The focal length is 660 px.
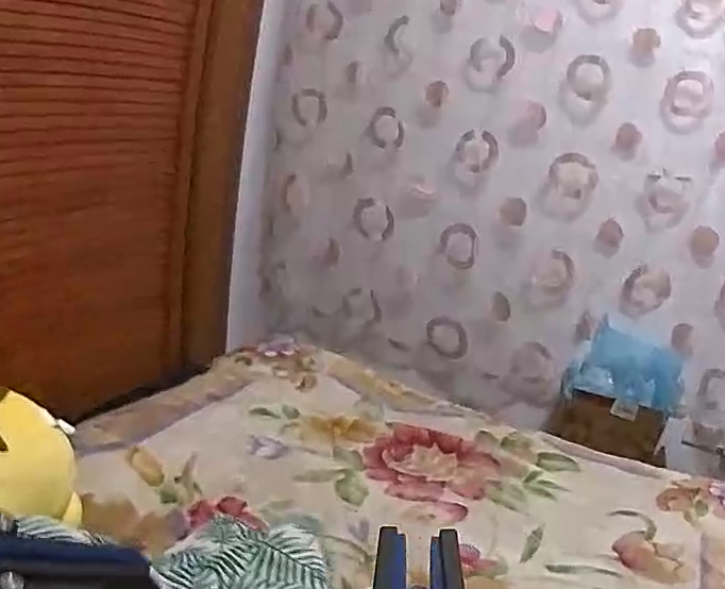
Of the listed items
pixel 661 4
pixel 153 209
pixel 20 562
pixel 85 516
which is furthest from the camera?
pixel 661 4

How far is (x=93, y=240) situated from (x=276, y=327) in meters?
1.347

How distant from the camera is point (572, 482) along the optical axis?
1.237 metres

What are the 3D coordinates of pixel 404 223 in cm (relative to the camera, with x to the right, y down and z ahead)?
(14.1, -24.2, 223.4)

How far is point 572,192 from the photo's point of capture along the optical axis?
198.8cm

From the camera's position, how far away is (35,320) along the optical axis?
43.70 inches

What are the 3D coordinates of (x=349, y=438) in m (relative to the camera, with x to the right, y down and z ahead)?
(-0.029, 0.294, 1.324)

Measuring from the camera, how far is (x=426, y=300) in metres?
2.245

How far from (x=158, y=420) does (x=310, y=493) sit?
0.329m

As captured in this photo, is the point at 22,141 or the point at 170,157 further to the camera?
the point at 170,157

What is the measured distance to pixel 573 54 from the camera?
75.15 inches

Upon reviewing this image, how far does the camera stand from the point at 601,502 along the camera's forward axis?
117.2 cm

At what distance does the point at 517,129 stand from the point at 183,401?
4.414ft

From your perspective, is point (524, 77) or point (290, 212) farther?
point (290, 212)

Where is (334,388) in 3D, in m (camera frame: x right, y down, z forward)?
(-0.065, 0.214, 1.495)

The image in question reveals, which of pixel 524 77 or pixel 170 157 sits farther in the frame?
pixel 524 77

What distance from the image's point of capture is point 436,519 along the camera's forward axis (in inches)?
42.23

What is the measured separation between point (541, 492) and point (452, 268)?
110.4 cm

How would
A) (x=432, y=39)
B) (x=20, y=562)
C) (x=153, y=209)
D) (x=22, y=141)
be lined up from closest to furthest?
(x=20, y=562) < (x=22, y=141) < (x=153, y=209) < (x=432, y=39)

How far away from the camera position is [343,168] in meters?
2.295

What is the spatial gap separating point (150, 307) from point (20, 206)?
441 mm

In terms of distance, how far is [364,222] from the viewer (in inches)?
90.40
